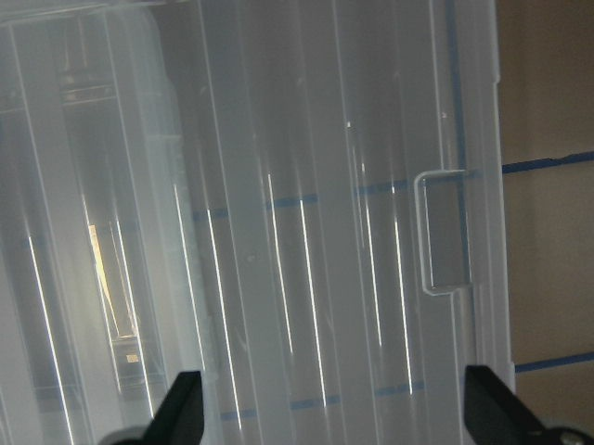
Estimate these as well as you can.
dist the surface at (58, 167) to the surface at (411, 382): 46.5 cm.
nearer the camera, the surface at (193, 391) or the surface at (58, 167): The surface at (193, 391).
Distance (the surface at (522, 99), the surface at (43, 114)): 51.3 cm.
viewer distance to the surface at (43, 114): 44.9 cm.
camera range to the surface at (548, 50): 46.4 cm.
point-to-point distance the surface at (548, 50)–the surface at (193, 391): 50.7 cm.
viewer distance to the surface at (522, 99): 47.1 cm.
camera-to-surface at (411, 382) distance: 51.3 cm.
